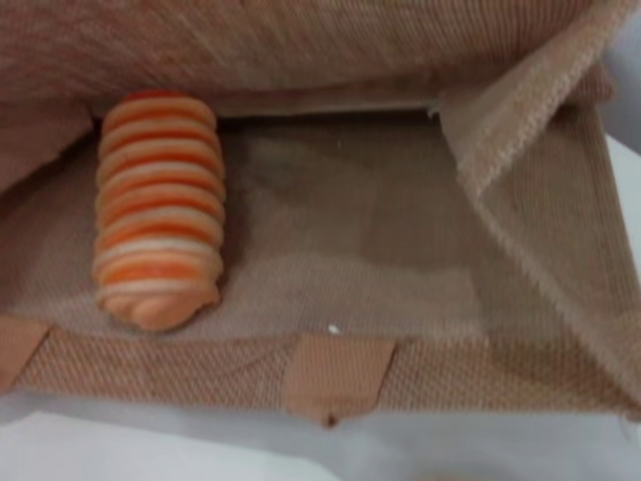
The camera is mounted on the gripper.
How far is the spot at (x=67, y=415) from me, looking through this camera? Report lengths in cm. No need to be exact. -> roughly 26 cm
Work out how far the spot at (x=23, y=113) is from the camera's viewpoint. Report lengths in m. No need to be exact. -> roughly 0.34 m
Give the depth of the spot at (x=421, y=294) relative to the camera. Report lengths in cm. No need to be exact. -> roughly 26 cm
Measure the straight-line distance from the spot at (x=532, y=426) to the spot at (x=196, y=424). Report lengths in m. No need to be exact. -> roughly 0.14 m
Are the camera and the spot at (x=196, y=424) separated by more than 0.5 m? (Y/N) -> N
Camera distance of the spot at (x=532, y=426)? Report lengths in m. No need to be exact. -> roughly 0.24 m
